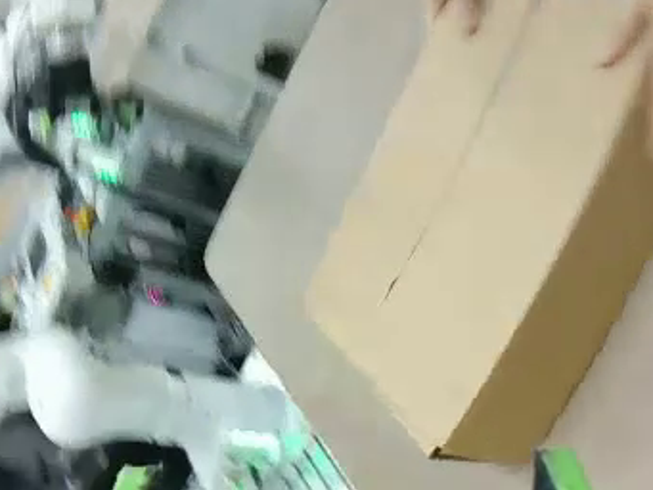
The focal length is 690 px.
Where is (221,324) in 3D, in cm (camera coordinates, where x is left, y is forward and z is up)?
(40.1, 261.0, -30.1)

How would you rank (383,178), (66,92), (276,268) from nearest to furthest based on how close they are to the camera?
(383,178) → (66,92) → (276,268)

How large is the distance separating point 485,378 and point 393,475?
0.22 meters

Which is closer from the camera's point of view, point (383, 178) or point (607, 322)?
point (607, 322)

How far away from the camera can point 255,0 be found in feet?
12.23

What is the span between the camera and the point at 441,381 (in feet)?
1.55

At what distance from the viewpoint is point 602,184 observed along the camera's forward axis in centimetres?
42.9

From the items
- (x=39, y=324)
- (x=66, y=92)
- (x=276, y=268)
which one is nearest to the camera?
(x=66, y=92)

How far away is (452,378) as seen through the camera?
0.47m

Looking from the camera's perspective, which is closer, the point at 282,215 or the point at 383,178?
the point at 383,178

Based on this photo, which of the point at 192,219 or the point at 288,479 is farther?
the point at 192,219

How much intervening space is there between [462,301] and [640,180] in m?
0.15

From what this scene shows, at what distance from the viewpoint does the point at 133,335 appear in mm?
2444

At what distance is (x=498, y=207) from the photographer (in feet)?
1.59

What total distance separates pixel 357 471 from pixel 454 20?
17.33 inches

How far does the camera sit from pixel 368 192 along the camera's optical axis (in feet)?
2.05

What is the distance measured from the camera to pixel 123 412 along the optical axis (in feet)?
2.83

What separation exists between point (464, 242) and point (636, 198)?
130 millimetres

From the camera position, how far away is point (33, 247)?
9.110ft

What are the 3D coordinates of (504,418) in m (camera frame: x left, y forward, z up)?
(-0.126, 0.469, -0.121)

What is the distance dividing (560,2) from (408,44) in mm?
348

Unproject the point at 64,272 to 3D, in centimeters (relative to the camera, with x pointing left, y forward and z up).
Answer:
(90.0, 226.8, -9.0)

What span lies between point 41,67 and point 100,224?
148.7 centimetres
